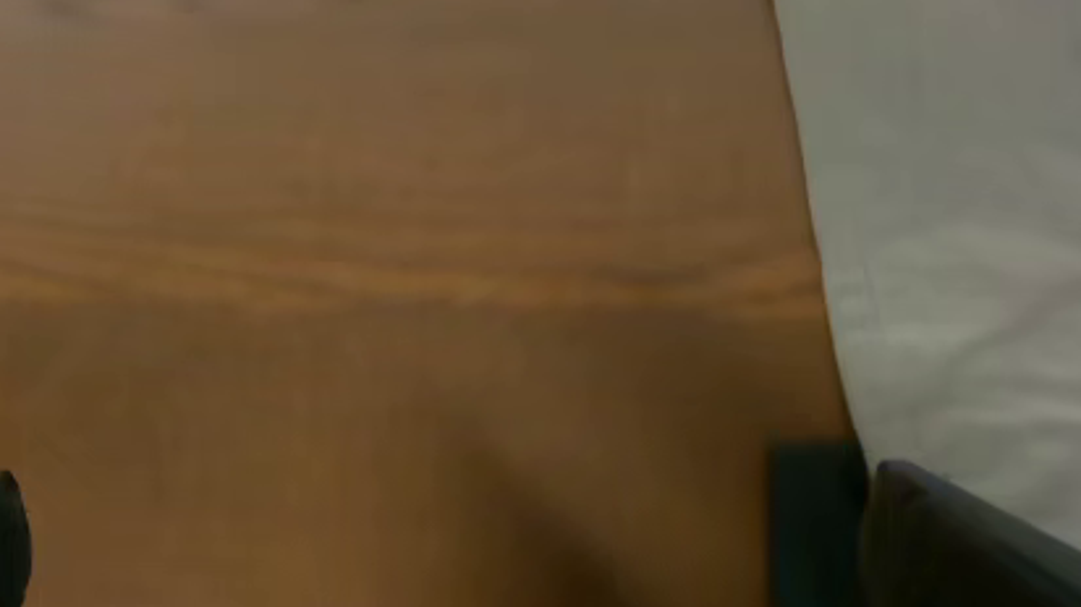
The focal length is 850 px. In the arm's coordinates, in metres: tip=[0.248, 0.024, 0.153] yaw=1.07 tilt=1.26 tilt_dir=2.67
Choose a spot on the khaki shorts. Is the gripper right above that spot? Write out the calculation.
Khaki shorts: pixel (1061, 231)
Where the gripper would land: below the picture
Error right in the picture ≈ 0.222 m
Error up in the picture ≈ 0.191 m
Picture right, in the arm's axes = (cos(yaw), sin(yaw)) = (cos(1.07), sin(1.07)) = (0.480, 0.877)
Picture up, in the arm's axes = (-sin(yaw), cos(yaw)) = (-0.877, 0.480)
Move = error right × picture right + error up × picture up = 0.222 × (0.480, 0.877) + 0.191 × (-0.877, 0.480) = (-0.061, 0.286) m
New position = tip + move = (0.248, 0.024) + (-0.061, 0.286) = (0.187, 0.310) m
Length of the move = √((-0.061)² + 0.286²) = 0.292 m
Lined up (within 0.02 m)? 0.292 ≥ 0.02, so no
